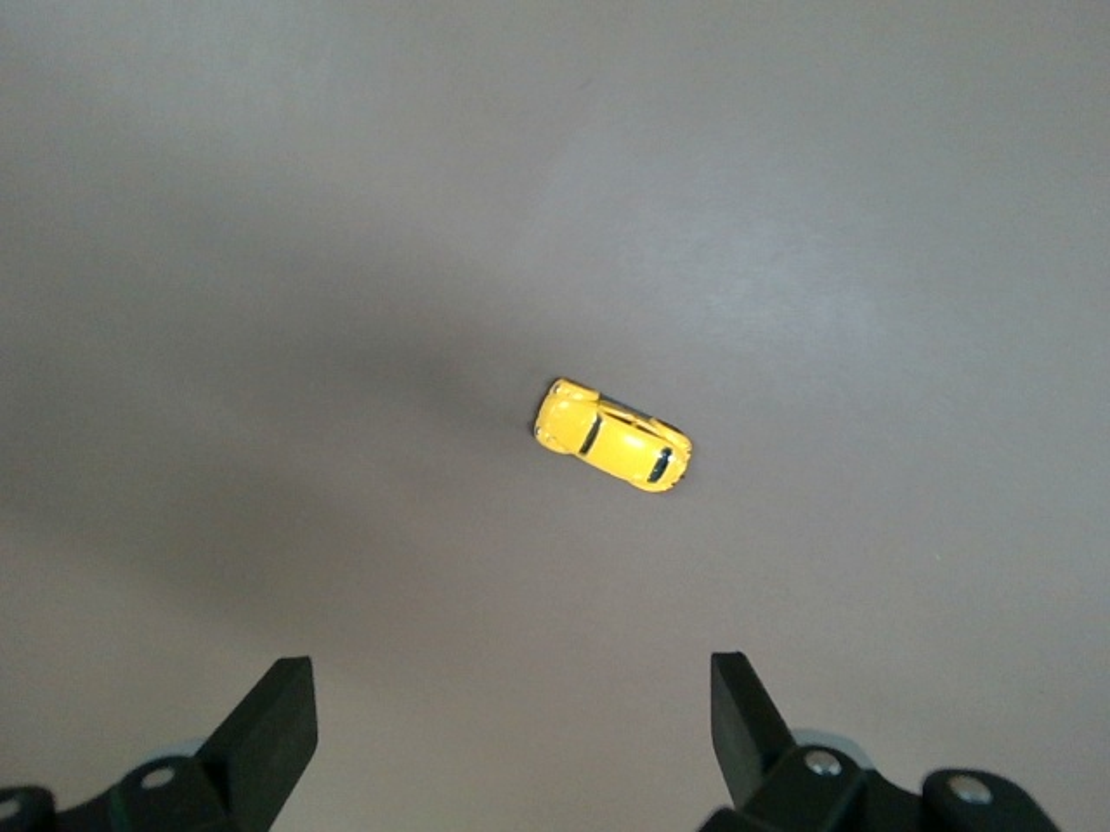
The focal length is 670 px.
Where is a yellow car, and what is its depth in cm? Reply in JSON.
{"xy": [614, 437], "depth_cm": 42.1}
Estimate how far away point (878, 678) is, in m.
0.481
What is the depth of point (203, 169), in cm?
44.9
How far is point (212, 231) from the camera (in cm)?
45.6
